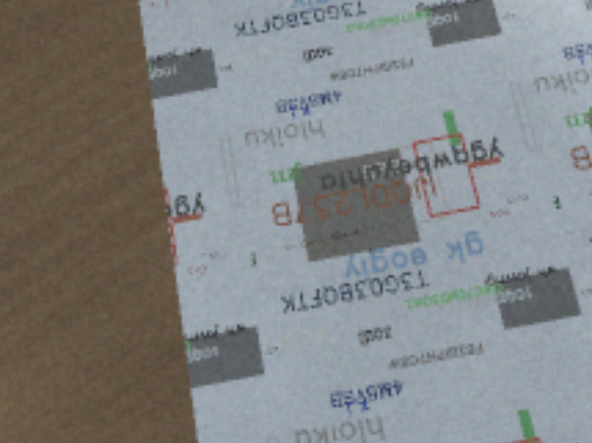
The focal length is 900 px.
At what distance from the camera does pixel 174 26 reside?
22.4 centimetres

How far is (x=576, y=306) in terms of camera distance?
19.7 cm

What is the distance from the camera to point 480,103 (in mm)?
213

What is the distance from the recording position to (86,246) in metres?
0.209

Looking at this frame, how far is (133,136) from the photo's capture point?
0.217 meters

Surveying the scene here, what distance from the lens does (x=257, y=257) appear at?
0.674 ft
